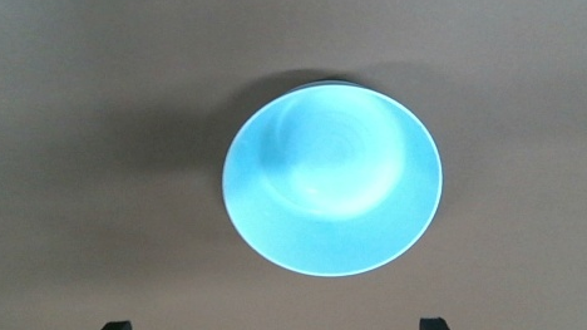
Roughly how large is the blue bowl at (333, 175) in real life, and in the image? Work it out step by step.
Real size ≈ 12.0 cm
Edge pixels: (235, 228), (428, 132)
Apparent size = sqrt((428 - 235)^2 + (228 - 132)^2) = 216 px
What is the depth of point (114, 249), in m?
0.332
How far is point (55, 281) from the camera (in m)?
0.344
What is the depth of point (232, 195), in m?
0.274
